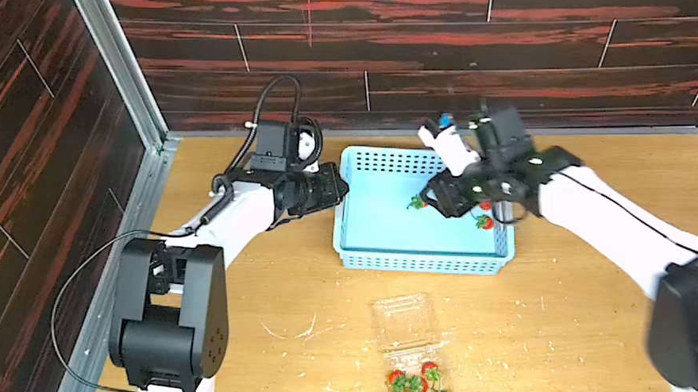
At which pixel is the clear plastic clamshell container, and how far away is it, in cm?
(422, 384), 87.6 cm
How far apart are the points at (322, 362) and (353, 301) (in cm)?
11.3
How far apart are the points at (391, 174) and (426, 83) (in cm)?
20.2
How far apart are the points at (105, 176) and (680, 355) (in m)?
0.987
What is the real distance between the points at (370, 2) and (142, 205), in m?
0.606
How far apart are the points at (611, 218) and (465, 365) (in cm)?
41.1
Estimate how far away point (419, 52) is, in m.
1.085
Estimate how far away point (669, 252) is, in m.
0.553
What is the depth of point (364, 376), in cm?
89.8
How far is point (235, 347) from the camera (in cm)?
93.0
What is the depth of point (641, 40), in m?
1.077
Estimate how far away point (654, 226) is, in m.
0.579
